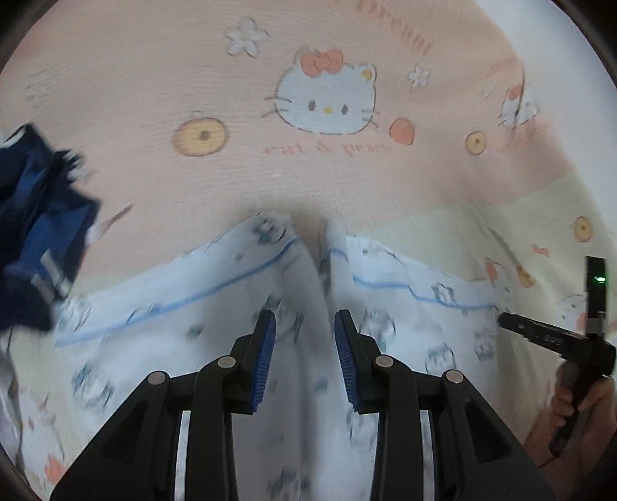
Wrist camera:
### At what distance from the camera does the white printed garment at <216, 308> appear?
136 mm.

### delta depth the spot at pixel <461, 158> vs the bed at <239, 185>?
178 mm.

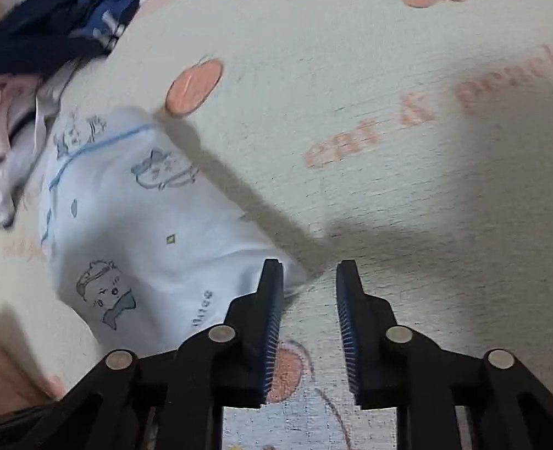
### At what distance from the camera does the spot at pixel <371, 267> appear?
145 mm.

